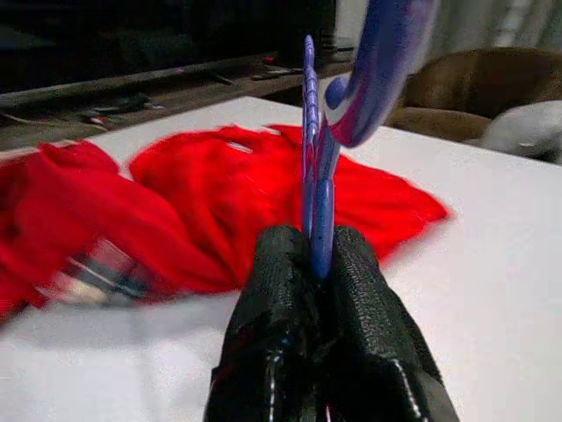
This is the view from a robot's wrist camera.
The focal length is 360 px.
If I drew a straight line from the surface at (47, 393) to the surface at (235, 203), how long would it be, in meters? About 0.162 m, straight-line.
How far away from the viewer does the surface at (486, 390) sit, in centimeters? Close to 21.9 cm.
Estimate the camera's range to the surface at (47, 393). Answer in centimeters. 21.4 cm from the camera.
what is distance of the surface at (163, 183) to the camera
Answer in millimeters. 279 mm or so.
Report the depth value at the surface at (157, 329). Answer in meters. Its depth is about 0.255 m.
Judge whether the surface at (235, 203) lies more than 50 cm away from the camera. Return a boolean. False
